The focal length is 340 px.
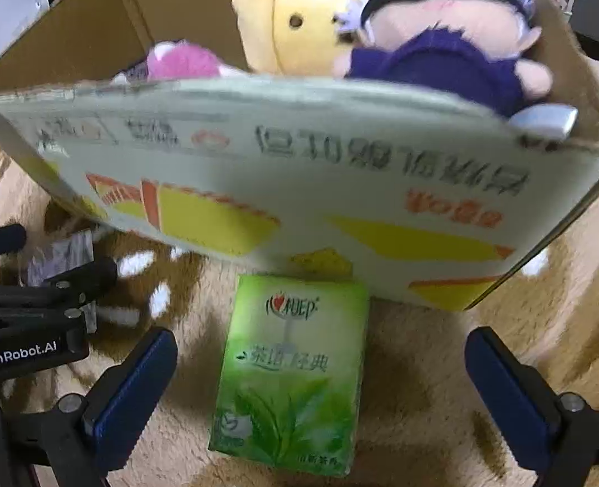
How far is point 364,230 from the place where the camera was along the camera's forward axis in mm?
92

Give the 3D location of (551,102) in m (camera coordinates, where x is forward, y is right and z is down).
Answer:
(0.071, 0.070, -0.039)

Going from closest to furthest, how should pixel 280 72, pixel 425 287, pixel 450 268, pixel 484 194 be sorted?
pixel 484 194 < pixel 450 268 < pixel 425 287 < pixel 280 72

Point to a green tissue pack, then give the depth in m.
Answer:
(289, 373), 0.116 m

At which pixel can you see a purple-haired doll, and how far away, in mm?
[440,45], 82 mm

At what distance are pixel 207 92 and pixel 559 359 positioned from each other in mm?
174

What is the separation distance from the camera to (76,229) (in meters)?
0.192

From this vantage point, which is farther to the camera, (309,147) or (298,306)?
(298,306)

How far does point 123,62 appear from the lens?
0.197 metres

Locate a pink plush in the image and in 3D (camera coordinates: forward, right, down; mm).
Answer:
(181, 62), at (143, -59, -87)

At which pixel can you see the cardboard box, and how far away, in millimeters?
(300,194), 84 millimeters

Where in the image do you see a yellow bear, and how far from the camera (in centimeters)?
[295,23], 13.1 centimeters

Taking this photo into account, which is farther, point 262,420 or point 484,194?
point 262,420

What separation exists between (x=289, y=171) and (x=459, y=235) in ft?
0.150

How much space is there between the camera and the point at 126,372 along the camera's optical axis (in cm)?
8.2

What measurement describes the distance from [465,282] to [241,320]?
0.083 metres

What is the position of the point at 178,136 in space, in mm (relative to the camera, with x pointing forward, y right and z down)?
(74, -28, -25)

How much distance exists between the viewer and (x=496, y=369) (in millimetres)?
82

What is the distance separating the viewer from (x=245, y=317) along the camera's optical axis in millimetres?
129

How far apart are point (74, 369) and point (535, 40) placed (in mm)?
266

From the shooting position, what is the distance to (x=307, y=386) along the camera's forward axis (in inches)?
4.44

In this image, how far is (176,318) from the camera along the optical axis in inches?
6.03
